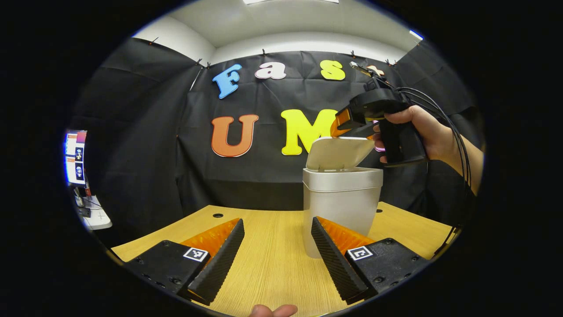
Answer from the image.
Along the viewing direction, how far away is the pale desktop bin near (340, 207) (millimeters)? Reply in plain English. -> Approximately 270 millimeters.
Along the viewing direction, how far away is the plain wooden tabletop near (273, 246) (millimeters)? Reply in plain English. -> Approximately 376 millimeters.
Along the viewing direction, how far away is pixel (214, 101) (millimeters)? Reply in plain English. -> Approximately 802 millimeters.
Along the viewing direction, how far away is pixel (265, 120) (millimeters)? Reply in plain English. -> Approximately 783 millimeters.
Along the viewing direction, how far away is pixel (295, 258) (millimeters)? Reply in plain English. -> Approximately 304 millimeters.
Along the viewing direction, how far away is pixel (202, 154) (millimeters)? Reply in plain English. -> Approximately 786 millimeters.
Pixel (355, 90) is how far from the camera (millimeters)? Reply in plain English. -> 777 millimeters, roughly.
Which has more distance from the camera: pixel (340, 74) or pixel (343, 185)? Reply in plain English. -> I think pixel (340, 74).
